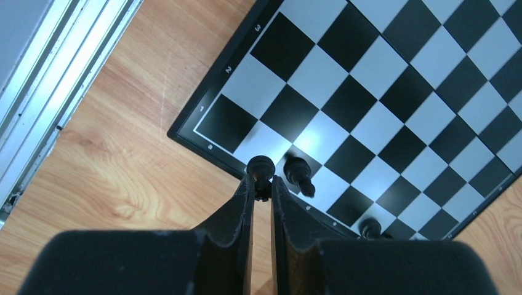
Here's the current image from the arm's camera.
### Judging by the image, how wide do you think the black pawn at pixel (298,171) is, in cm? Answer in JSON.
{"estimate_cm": 1.7}

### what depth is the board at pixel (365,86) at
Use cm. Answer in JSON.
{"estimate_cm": 19.0}

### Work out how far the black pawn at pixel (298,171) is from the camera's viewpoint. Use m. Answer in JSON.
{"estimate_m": 0.196}

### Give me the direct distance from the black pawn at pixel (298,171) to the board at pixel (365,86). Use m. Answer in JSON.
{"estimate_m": 0.078}

